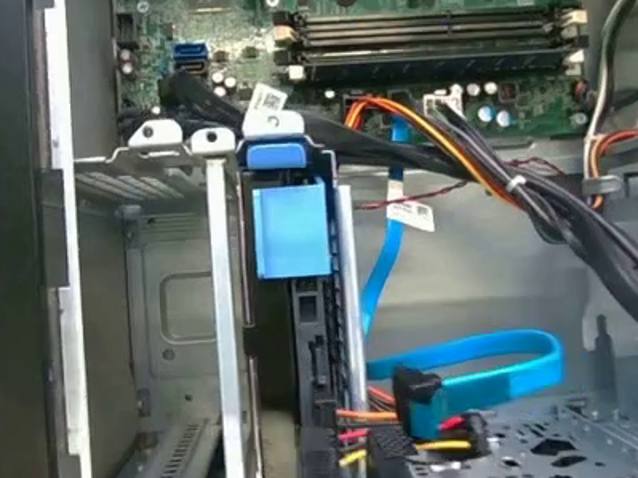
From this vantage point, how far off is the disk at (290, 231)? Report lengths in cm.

18.3

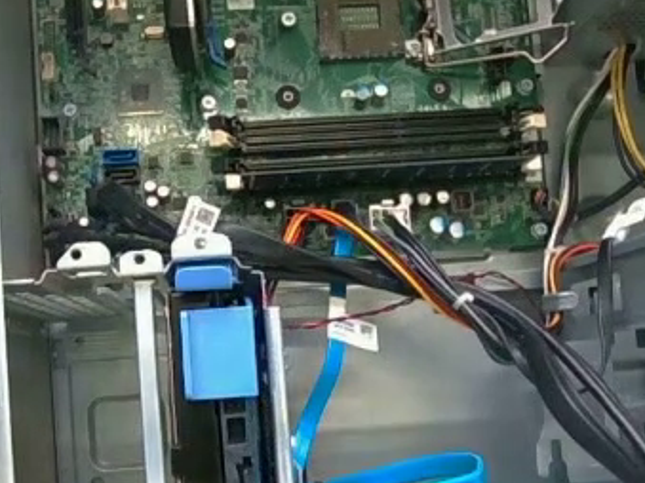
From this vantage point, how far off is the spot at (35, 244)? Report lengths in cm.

31.9

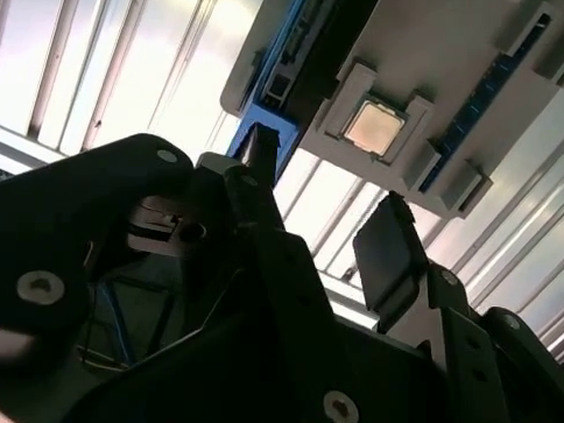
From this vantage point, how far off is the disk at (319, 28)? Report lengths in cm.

16.4

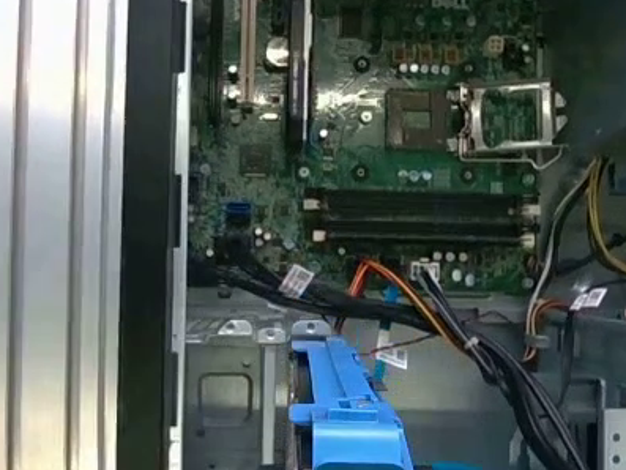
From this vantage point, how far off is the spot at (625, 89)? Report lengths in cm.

34.9

